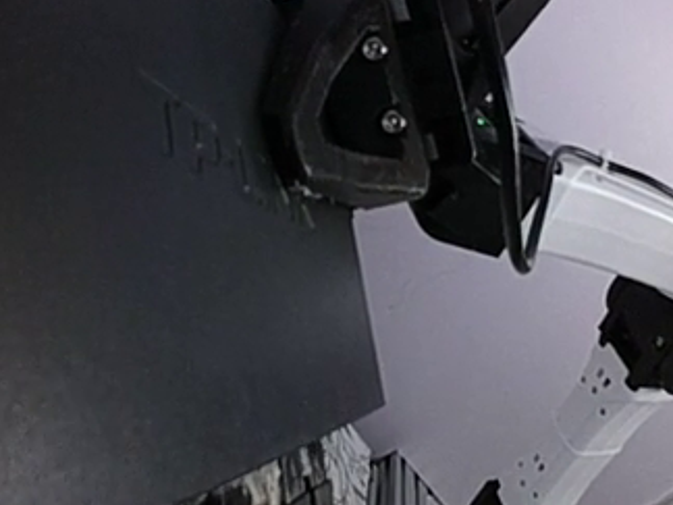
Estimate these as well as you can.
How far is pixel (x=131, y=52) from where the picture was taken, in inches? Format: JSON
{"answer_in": 3.4}
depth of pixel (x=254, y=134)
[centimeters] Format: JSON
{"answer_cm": 13.0}
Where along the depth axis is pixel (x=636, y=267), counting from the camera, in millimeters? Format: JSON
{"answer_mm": 390}
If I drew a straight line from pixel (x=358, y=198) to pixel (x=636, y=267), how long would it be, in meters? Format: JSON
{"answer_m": 0.272}
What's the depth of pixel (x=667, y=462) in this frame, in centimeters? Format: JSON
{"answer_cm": 83.4}
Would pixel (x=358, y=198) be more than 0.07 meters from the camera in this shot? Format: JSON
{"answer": true}
